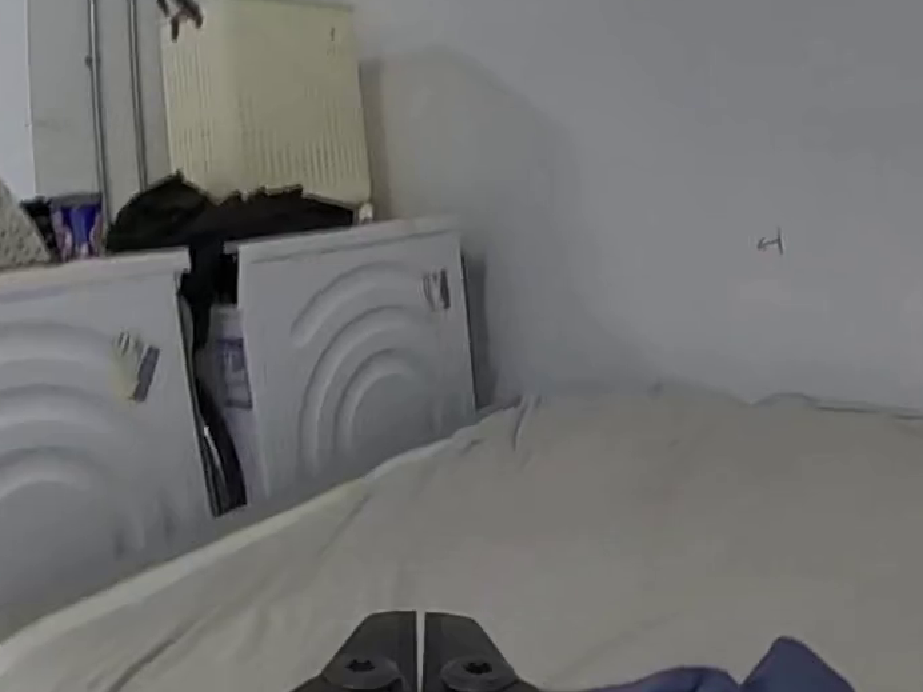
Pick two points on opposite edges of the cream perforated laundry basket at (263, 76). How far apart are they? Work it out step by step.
Physical size ≈ 41.5 cm
Edges: (166, 109), (359, 95)
Size in pixels = √((359 - 166)² + (109 - 95)²) = 194 px
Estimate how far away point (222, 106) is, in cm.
139.8
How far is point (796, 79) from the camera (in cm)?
116.5
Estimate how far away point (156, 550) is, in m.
0.962
